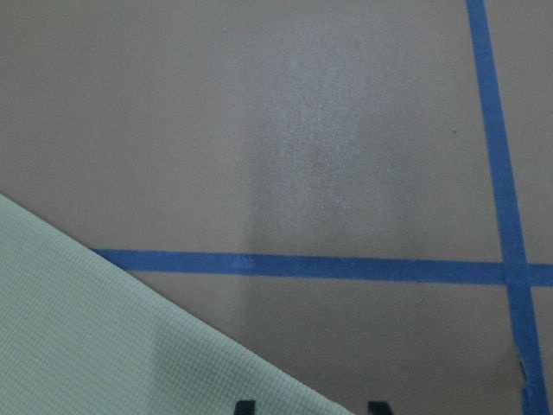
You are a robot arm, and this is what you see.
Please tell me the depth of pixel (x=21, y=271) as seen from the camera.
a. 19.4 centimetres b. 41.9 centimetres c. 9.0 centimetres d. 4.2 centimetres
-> a
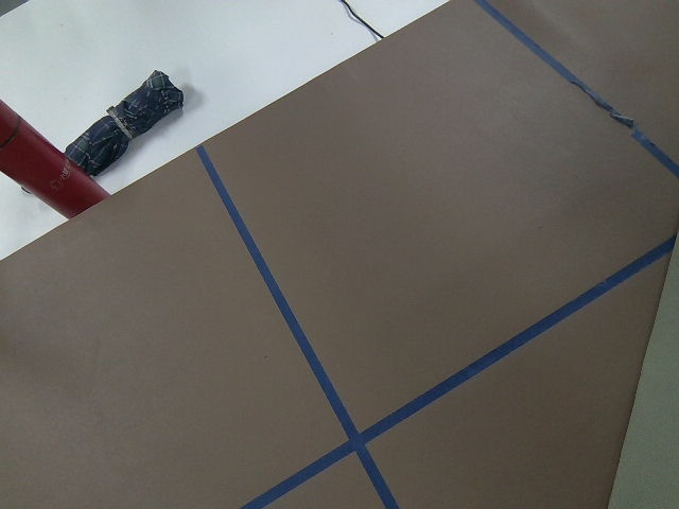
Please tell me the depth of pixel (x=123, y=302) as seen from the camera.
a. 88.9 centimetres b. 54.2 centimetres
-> b
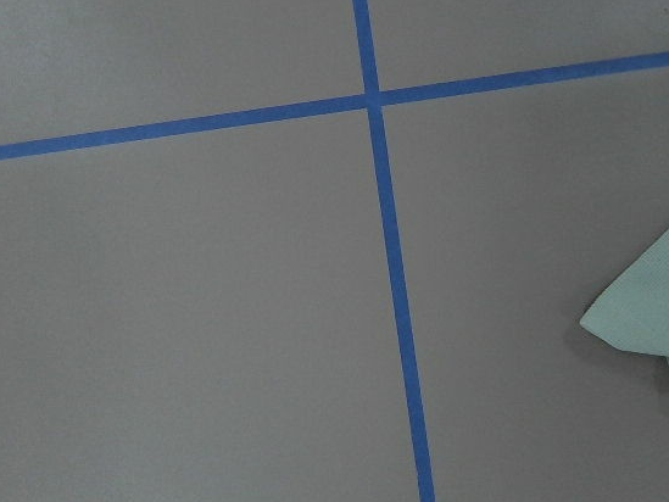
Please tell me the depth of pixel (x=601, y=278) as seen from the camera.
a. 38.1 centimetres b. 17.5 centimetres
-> a
